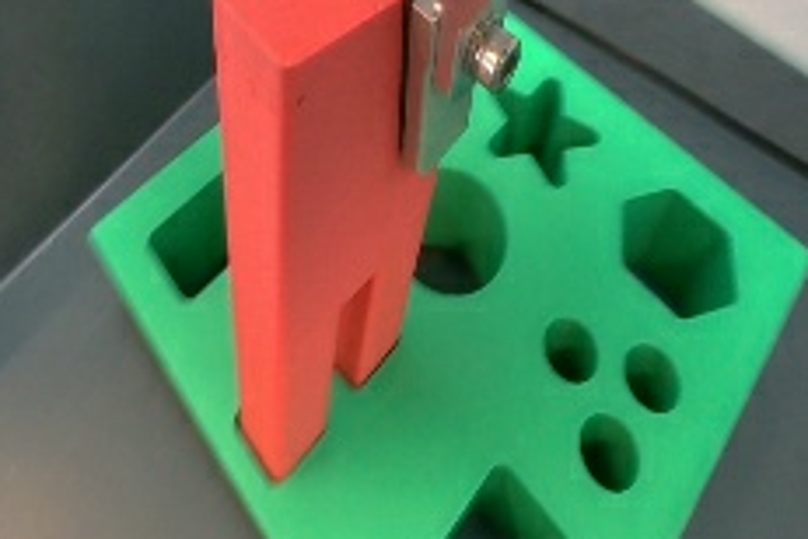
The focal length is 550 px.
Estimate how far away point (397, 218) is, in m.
0.155
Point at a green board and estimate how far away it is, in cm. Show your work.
Position in the image: (599, 313)
Opposite edges: (242, 494), (735, 194)
Span in the image = sqrt((735 - 242)^2 + (494 - 194)^2) = 577 px
True span: about 24.0 cm
Distance = focal length * true span / span in the image = 550 * 24.0 / 577 = 22.9 cm
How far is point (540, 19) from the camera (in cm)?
38.6
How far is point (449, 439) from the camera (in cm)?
20.1
